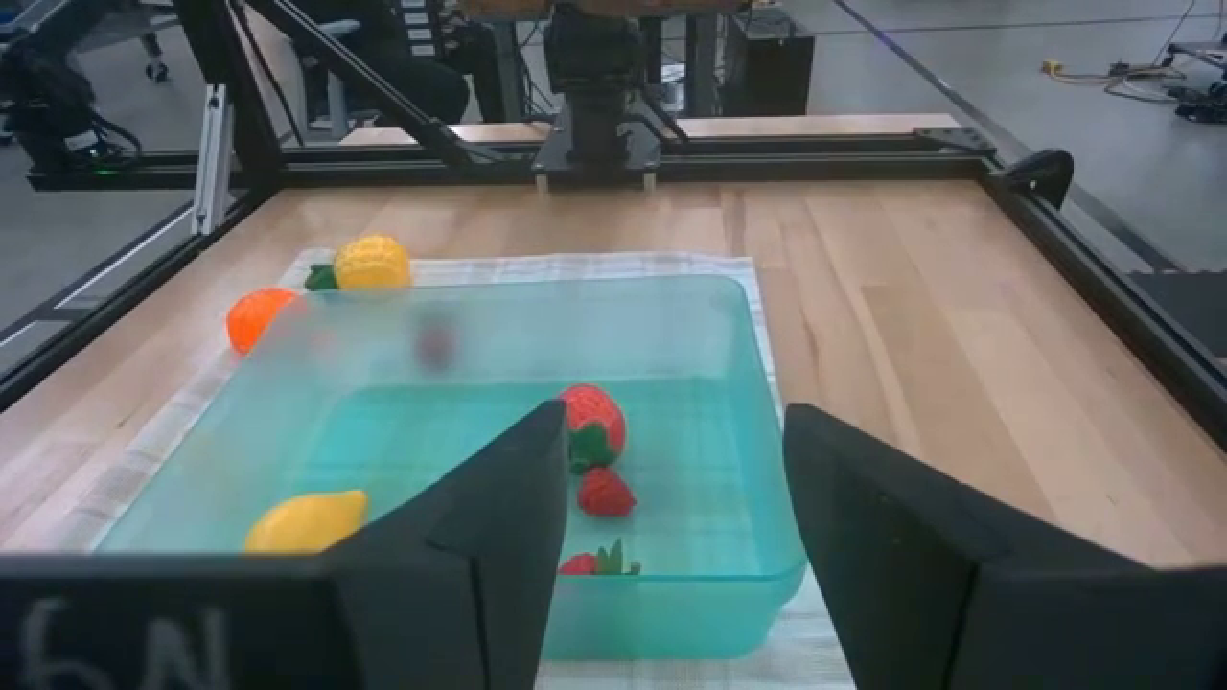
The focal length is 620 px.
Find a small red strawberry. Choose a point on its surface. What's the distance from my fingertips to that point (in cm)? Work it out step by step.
Where the fingertips would meet: pixel (670, 450), depth: about 10.9 cm
Small red strawberry: pixel (606, 499), depth: about 29.1 cm
Forward = object depth - fingertip depth = 29.1 - 10.9 = 18.2 cm
Right of the fingertips: about -1.2 cm
Down from the fingertips: about 5.4 cm
Distance = sqrt(forward^2 + right^2 + down^2) = sqrt(18.2^2 + (-1.2)^2 + 5.4^2) = 19.0 cm
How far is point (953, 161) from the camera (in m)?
0.59
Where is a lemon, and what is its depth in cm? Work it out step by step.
Pixel: (372, 259)
Edge pixels: (334, 262), (409, 262)
Apparent size = 409 - 334 = 75 px
Physical size: about 5.1 cm
Depth = focal length * physical size / apparent size = 620 * 5.1 / 75 = 42.2 cm
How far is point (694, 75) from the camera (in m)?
2.24
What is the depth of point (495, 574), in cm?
6.8
